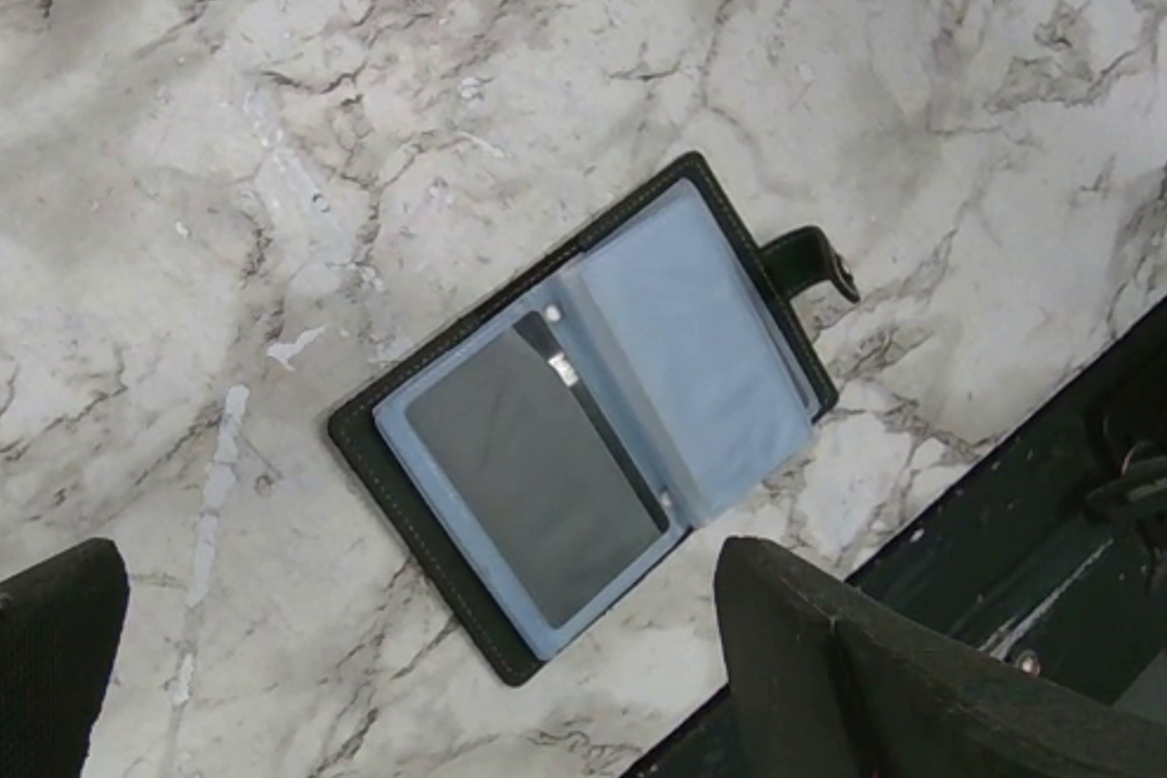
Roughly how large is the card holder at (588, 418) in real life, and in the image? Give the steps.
Physical span ≈ 16.9 cm
Opposite edges: (414, 556), (831, 251)
Span in pixels = √((831 − 414)² + (556 − 251)²) = 517 px
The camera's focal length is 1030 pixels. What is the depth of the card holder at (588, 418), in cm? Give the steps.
Distance = focal length × physical span ÷ span in pixels = 1030 × 16.9 ÷ 517 = 33.7 cm
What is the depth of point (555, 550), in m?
0.317
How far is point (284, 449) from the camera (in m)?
0.294
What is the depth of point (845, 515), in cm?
37.1
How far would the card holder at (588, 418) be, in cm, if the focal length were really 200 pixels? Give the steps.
Distance = focal length × physical span ÷ span in pixels = 200 × 16.9 ÷ 517 = 6.5 cm
